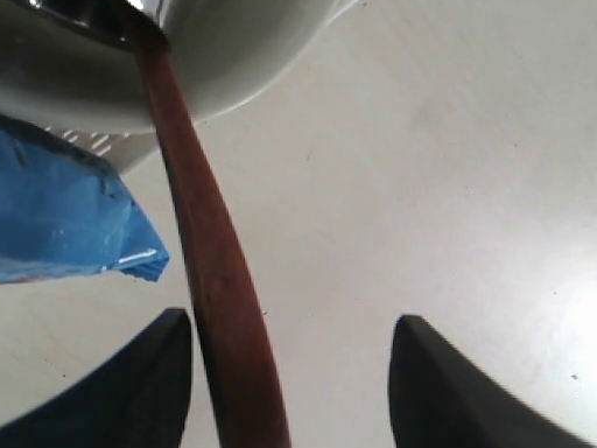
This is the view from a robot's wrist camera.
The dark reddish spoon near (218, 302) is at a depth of 0.115 m.
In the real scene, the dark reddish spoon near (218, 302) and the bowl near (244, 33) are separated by 0.067 m, point to point.
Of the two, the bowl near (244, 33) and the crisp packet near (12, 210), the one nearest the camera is the crisp packet.
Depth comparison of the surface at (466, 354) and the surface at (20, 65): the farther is the surface at (466, 354).
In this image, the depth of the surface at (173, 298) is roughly 0.284 m.
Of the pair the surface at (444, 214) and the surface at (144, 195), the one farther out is the surface at (444, 214).
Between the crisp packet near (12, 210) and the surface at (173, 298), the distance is 0.177 m.
